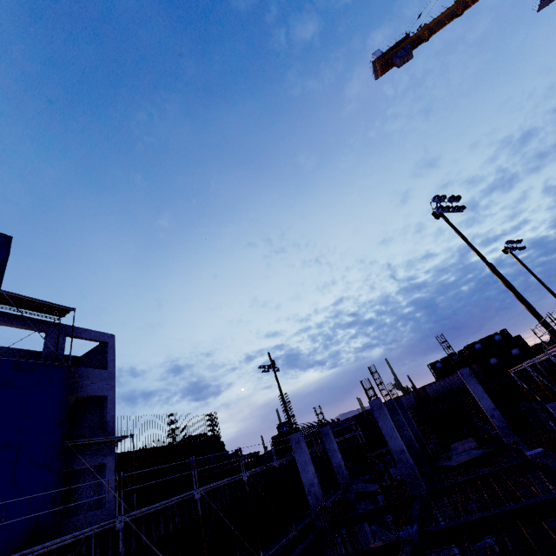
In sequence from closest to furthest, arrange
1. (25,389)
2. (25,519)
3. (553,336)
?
(25,519) < (25,389) < (553,336)

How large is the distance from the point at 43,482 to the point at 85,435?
4017mm

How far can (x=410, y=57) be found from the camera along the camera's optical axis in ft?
148

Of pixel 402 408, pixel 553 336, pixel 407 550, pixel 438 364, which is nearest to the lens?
pixel 407 550

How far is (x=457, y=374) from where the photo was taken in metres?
39.3

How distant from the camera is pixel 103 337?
68.6ft

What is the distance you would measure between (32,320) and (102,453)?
9304 millimetres

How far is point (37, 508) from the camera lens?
39.5 feet

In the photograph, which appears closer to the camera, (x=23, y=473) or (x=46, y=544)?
(x=46, y=544)

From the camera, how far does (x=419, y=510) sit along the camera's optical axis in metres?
10.4

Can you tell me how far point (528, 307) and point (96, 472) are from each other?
92.3ft

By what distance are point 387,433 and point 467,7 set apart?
63470 millimetres

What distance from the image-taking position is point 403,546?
7961mm

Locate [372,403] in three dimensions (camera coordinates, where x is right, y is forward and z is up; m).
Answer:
(4.92, 14.51, -6.55)

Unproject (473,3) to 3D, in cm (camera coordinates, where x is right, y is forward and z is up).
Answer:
(3047, 4344, 4283)

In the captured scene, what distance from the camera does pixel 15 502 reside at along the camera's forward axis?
11.6m

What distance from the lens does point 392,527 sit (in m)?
20.3

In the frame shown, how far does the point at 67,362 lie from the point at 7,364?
29.1 ft

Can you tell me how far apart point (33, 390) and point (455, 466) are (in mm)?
23271

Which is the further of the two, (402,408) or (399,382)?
(399,382)

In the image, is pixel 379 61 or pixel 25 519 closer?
pixel 25 519

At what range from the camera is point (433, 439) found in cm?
3092

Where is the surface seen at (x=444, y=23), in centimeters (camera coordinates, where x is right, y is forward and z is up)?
(2682, 4481, 4110)
